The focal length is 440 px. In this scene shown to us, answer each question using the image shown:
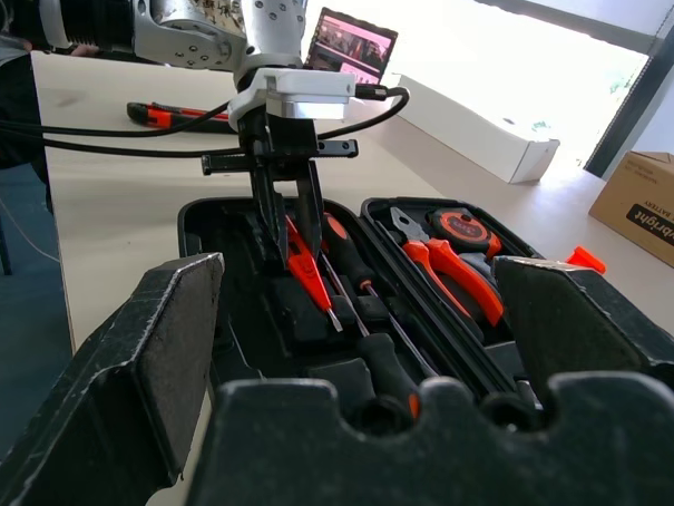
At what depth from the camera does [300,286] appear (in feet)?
0.925

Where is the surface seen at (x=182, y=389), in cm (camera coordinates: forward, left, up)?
(7.0, 2.5, -2.2)

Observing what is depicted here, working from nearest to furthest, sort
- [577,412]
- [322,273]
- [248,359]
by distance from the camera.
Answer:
[577,412], [248,359], [322,273]

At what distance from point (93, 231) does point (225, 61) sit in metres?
0.155

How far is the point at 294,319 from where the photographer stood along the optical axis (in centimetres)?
25.7

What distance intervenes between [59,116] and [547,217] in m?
0.567

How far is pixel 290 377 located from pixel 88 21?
25.6 cm

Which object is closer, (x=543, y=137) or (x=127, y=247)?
(x=127, y=247)

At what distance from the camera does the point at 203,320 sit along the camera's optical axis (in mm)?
86

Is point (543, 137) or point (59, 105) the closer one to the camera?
point (59, 105)

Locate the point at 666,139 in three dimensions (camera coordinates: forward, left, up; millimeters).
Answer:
(694, -521, 179)

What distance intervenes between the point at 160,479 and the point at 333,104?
0.226m

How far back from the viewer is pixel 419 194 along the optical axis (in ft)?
1.654

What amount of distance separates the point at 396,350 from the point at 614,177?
0.444 metres

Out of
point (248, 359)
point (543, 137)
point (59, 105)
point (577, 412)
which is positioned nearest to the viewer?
point (577, 412)

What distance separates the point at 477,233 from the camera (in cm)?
38.6

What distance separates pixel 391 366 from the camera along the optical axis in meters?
0.235

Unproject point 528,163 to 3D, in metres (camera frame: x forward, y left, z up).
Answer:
(0.596, -0.259, 0.121)

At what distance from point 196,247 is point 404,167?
13.90 inches

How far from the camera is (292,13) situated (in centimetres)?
30.6

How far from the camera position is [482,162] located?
627 millimetres

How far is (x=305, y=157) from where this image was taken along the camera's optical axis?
0.296m

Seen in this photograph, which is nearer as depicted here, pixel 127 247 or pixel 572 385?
pixel 572 385
